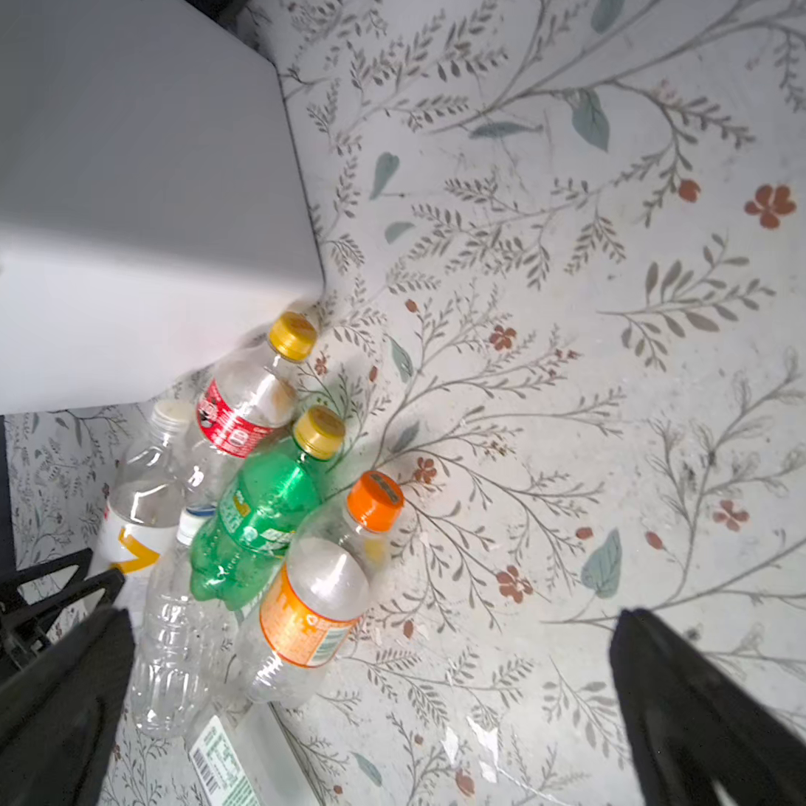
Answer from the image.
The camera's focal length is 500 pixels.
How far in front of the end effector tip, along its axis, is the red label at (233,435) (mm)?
216
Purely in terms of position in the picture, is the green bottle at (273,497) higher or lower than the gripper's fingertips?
Higher.
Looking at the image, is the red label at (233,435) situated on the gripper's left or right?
left
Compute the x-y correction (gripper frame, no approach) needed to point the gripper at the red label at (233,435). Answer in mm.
left 91, then down 111
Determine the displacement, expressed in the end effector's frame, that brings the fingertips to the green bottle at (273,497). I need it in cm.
left 6.0, then down 12.8, then forward 17.8
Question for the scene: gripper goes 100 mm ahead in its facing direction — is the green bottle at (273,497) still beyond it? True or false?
True.
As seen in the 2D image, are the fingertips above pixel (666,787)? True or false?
True.
